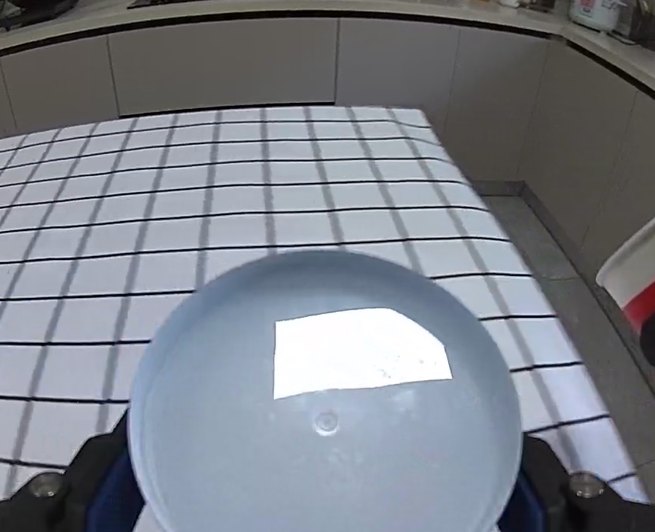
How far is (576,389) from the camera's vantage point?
0.229 meters

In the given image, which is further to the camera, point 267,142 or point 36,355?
point 267,142

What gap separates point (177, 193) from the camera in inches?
13.73

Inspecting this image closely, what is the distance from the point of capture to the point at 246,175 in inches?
14.57

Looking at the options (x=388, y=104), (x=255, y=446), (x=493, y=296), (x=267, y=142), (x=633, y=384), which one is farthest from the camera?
(x=388, y=104)

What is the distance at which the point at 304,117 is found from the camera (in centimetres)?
45.7

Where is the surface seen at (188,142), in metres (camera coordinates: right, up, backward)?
(-0.129, 0.115, -0.411)

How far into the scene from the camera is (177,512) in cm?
6.6

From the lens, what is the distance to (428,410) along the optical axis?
0.081m

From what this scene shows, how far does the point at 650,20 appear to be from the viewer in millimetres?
1429

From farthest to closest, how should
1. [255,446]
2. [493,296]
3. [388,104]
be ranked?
[388,104], [493,296], [255,446]

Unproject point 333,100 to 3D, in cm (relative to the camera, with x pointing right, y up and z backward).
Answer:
(2.4, 58.0, -156.3)

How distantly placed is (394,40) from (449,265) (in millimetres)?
1367

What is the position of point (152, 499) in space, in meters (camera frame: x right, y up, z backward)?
(-0.029, -0.039, -0.066)

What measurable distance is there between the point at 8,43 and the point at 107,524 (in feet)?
5.745

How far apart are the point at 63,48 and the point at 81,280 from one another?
1.412 m

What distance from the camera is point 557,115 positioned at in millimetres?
1552

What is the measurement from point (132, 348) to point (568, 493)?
0.223 metres

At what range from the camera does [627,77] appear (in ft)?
3.821

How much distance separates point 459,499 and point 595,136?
65.15 inches

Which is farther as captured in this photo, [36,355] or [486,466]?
[36,355]

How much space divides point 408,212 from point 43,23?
1.666 metres

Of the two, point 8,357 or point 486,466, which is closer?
point 486,466
